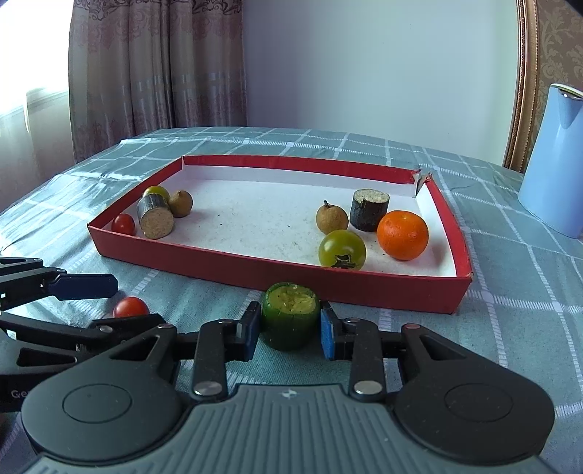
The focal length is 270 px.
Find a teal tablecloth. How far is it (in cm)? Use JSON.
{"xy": [510, 292], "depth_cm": 17.5}
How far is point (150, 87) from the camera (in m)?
0.779
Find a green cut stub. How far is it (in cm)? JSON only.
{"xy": [290, 314], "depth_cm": 12.4}
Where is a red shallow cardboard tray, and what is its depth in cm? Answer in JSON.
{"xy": [357, 288], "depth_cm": 16.2}
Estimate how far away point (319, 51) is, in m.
0.948
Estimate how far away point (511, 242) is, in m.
0.234
